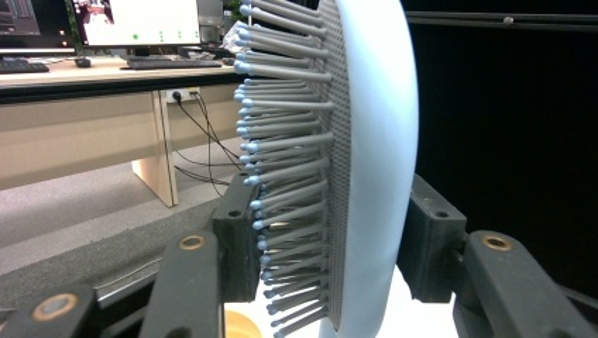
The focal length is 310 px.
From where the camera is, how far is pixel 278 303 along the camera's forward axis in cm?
8.6

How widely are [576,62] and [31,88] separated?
1412 mm

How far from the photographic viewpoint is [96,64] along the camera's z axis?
146.9 cm

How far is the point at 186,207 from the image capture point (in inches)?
68.56

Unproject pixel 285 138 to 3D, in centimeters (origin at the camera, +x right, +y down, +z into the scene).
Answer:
(-0.4, -0.8, 8.1)

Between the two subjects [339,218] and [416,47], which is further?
[416,47]

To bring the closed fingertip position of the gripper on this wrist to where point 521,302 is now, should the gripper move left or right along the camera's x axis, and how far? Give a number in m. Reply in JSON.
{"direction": "right", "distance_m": 0.029}

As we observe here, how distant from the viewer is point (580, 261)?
909mm

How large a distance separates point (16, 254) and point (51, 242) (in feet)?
0.399

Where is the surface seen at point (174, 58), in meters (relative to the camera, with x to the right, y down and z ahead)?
(-0.699, -0.623, 1.706)

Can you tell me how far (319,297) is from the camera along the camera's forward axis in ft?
0.284

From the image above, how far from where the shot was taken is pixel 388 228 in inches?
2.86

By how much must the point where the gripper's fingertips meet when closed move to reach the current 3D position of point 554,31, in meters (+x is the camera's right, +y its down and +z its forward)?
(0.680, -0.379, 0.706)

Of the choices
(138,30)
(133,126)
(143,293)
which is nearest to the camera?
(143,293)

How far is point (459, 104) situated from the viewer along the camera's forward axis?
1.006 meters

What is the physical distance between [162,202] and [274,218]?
1.875 metres

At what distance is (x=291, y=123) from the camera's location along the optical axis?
0.081 meters

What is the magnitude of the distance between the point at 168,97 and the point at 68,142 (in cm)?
46.2

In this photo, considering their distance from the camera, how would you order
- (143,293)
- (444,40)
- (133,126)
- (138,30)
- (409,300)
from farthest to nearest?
(138,30) → (133,126) → (444,40) → (409,300) → (143,293)

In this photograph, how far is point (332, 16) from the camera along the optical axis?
71mm

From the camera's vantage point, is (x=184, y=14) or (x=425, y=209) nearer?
(x=425, y=209)

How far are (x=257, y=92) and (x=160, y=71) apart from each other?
151.6 centimetres

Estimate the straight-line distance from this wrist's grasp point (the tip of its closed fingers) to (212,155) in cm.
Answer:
228.6

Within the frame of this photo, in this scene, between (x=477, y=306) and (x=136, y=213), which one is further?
(x=136, y=213)

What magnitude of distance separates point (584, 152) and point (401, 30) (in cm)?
109.6

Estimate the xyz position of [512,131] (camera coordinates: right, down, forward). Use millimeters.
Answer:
(656, -116, 933)

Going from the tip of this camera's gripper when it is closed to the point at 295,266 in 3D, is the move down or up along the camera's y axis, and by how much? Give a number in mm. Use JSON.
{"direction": "down", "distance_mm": 19}
